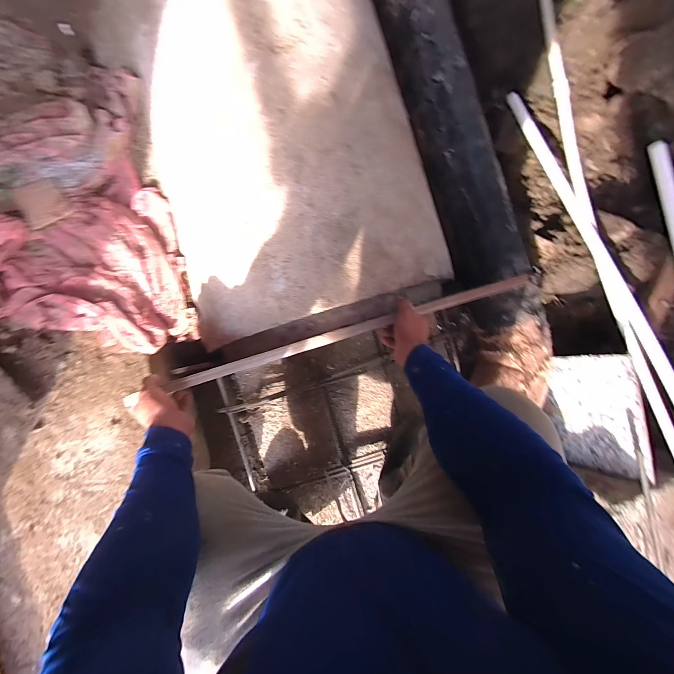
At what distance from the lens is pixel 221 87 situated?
1.858ft

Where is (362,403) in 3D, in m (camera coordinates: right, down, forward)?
(0.073, 0.194, 0.827)

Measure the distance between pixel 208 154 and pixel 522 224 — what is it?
890 mm

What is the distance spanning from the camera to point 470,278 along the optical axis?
0.764 meters

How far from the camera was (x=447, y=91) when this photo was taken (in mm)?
684

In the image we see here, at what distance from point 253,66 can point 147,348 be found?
593mm

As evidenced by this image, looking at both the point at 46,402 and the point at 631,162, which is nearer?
the point at 46,402

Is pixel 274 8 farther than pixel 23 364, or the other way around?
pixel 23 364

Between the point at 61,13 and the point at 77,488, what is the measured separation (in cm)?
102.9

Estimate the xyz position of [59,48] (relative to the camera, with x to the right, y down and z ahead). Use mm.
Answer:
(-616, -638, 627)

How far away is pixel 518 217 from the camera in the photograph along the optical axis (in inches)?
34.56

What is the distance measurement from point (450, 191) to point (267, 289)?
56.7 cm

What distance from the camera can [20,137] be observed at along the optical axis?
1.945 ft

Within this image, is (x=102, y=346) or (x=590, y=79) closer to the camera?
(x=102, y=346)

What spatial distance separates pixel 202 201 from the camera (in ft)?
2.108

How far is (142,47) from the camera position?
571 mm

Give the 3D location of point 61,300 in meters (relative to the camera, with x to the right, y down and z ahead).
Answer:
(-0.568, -0.074, 0.583)

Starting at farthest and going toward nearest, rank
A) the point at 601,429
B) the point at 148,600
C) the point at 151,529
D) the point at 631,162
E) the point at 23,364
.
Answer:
the point at 631,162 → the point at 601,429 → the point at 23,364 → the point at 151,529 → the point at 148,600

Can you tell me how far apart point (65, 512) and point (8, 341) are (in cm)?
36.8

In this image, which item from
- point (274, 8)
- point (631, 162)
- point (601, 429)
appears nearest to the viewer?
point (274, 8)

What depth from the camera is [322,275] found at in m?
0.525

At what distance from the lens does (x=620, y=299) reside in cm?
72.9

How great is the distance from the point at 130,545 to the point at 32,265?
61.5 cm
